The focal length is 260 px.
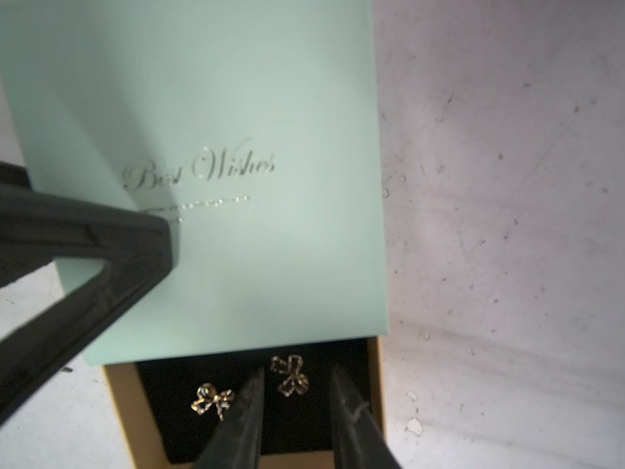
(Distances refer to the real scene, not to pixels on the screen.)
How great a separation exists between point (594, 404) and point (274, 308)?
15.2cm

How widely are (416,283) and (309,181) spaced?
6.7 centimetres

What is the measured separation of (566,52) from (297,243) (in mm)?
116

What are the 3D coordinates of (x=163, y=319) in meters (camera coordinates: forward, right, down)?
(0.073, -0.043, 0.023)

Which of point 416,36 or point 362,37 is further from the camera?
point 416,36

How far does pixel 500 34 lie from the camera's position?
9.7 cm

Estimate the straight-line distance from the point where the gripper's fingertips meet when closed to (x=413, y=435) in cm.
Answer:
6.8

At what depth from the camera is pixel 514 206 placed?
0.11 m

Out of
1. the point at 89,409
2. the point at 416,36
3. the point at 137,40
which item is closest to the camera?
the point at 137,40

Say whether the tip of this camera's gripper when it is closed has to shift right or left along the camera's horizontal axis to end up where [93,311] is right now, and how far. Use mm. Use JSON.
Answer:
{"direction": "left", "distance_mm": 43}

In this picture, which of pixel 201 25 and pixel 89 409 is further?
pixel 89 409

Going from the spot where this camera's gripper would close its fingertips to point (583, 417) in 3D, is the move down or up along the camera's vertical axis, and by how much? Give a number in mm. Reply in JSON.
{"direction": "down", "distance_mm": 26}

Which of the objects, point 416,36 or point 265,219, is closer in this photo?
point 265,219

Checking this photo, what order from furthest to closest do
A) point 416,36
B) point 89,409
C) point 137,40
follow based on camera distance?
point 89,409 → point 416,36 → point 137,40

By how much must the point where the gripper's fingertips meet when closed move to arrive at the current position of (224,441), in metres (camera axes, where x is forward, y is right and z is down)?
(-0.033, -0.017, -0.004)

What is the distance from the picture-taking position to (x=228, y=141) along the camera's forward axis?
0.07 m

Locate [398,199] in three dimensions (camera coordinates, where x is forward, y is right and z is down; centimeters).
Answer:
(10.5, 3.3, -1.3)

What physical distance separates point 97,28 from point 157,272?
2.33 inches

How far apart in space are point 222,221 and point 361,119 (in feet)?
0.15

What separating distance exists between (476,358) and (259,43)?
13.7 cm

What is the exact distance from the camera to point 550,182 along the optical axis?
0.347 feet

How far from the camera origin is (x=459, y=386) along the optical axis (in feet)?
0.39

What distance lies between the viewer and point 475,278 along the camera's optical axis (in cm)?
11.1

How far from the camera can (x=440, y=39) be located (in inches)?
3.78

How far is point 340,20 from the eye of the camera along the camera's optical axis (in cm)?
6.7

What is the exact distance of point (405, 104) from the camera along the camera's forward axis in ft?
0.33

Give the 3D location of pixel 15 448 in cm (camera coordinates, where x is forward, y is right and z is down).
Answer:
(11.9, -14.3, 9.6)
